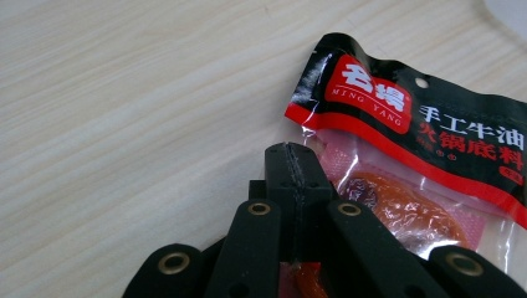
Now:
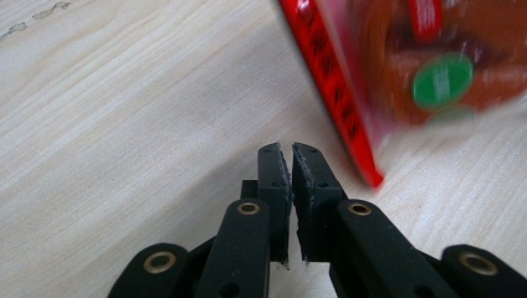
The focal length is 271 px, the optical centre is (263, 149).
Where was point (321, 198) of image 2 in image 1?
on the gripper
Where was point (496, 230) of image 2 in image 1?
out of view
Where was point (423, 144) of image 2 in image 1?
out of view
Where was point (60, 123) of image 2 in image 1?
out of view
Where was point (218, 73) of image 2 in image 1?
out of view
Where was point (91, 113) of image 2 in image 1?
out of view
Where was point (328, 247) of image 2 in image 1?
on the gripper
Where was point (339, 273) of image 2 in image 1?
on the gripper
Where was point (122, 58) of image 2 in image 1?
out of view
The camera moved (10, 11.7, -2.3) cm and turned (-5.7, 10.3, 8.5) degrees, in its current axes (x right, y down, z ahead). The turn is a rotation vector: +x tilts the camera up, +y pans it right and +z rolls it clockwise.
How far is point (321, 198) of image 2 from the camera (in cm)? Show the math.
In image 1: it moves with the camera, so can't triangulate
Depth ≈ 7.5 cm
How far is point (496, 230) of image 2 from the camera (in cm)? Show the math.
In image 1: out of view, so can't triangulate
Depth ≈ 13.0 cm
